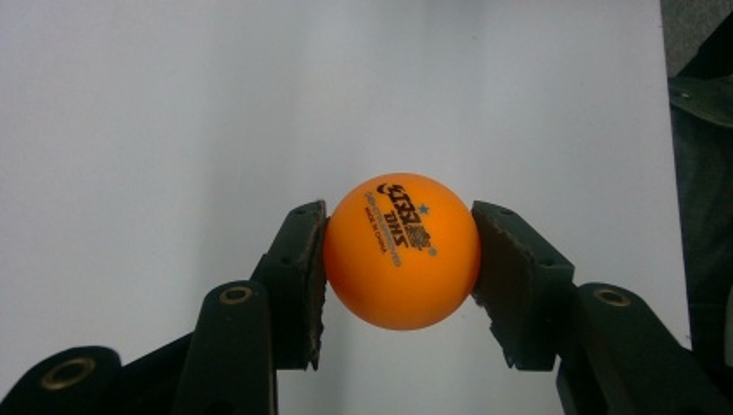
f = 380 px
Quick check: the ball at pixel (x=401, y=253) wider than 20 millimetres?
yes
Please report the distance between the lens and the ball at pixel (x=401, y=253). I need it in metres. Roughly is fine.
0.07 metres
